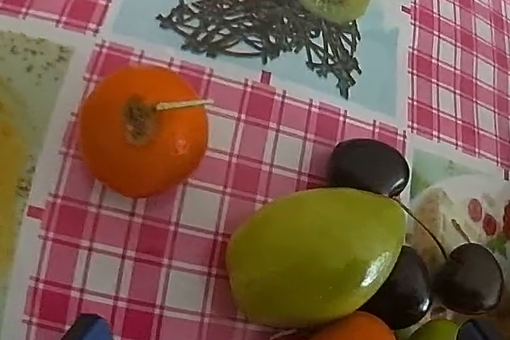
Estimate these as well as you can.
Width of the green mango at pixel (312, 254) please. (Unit: inches) Tell me briefly.
About 2.0 inches.
What's the depth to the tangerine at pixel (141, 145)? (Unit: inches) Tell me briefly.
Depth: 4.2 inches.
how far the tangerine at pixel (141, 145) from the green mango at pixel (312, 254)
(Unit: inches) Tell me briefly.
They're about 2.0 inches apart.
